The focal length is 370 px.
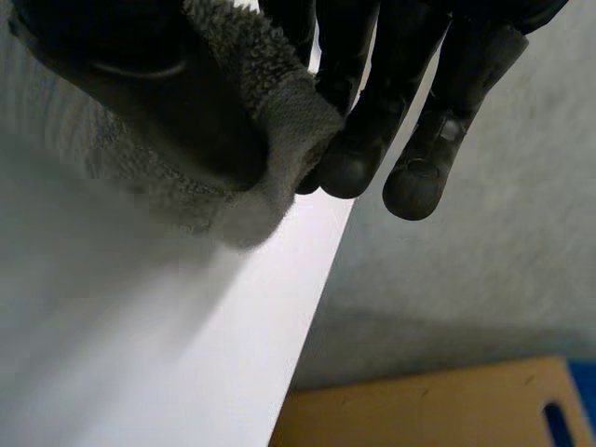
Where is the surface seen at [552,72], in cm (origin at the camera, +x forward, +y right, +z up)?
(52.1, 37.0, 21.3)

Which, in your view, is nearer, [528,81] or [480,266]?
[528,81]

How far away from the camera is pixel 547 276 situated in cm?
68.2

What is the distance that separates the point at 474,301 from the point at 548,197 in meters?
0.258

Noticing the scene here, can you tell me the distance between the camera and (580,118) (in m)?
0.540

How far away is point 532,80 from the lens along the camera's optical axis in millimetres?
533

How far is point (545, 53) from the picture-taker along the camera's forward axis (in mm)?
513

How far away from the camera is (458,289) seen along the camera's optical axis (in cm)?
75.2

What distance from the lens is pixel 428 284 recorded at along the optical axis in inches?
30.25

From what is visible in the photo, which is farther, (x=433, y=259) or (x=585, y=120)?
(x=433, y=259)

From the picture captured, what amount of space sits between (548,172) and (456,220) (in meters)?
0.162

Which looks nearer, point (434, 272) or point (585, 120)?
point (585, 120)

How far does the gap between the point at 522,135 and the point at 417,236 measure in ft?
0.814

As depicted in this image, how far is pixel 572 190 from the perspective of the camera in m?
0.593

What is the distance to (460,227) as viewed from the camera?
68.0 cm

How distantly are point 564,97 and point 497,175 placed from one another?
0.144m

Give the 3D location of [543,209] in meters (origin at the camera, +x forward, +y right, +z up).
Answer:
(0.621, 0.425, 0.020)

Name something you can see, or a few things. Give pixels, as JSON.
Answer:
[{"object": "brown board", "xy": [447, 410]}]
